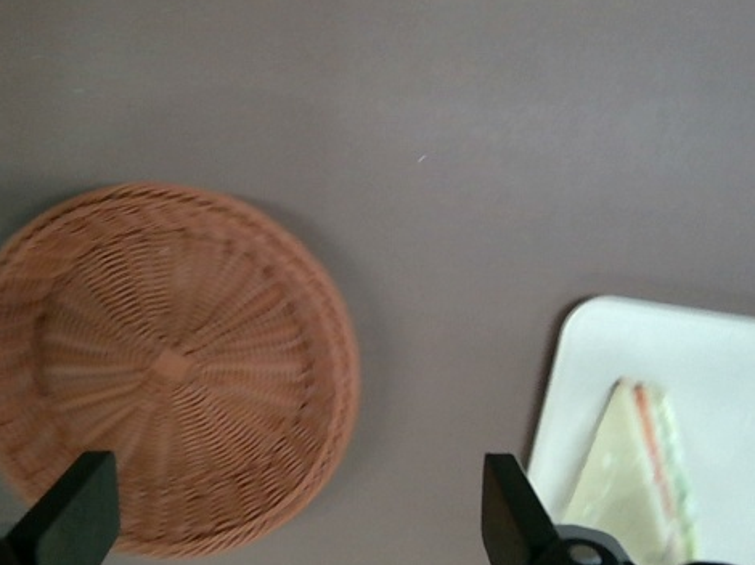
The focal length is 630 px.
[request] Tell me how much farther the gripper must advance to line up with the basket at (161, 366).
[reply] Around 32.4 centimeters forward.
[request] To center the gripper on the basket at (161, 366), go left or right?
[reply] Left, that's it.
